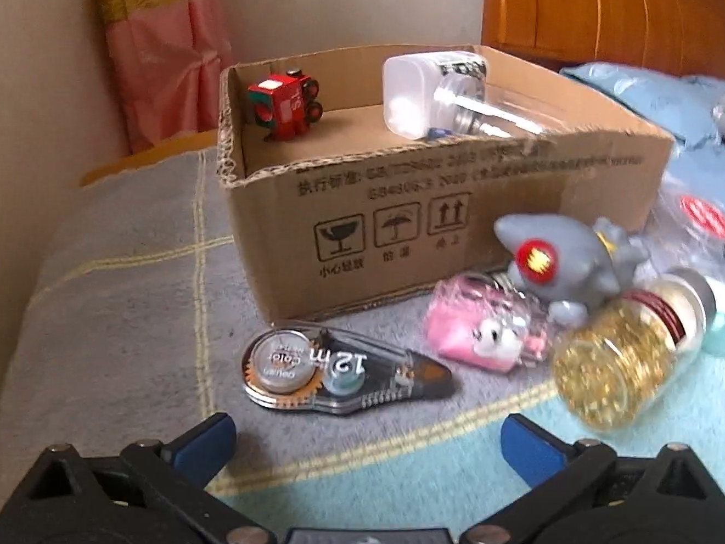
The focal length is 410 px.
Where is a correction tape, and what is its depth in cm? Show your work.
Position in the image: (481, 324)
Opposite edges: (478, 367), (500, 286)
Apparent size = sqrt((500 - 478)**2 + (367 - 286)**2) = 84 px
Real size ~ 3.4 cm
Distance from the camera = focal length * real size / apparent size = 410 * 3.4 / 84 = 16.6 cm
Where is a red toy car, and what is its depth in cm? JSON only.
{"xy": [285, 106], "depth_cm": 26.5}
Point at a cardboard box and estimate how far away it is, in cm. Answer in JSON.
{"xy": [316, 203], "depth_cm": 14.3}
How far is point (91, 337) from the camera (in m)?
0.180
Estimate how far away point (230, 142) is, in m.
0.152
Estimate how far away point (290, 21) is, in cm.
81.6
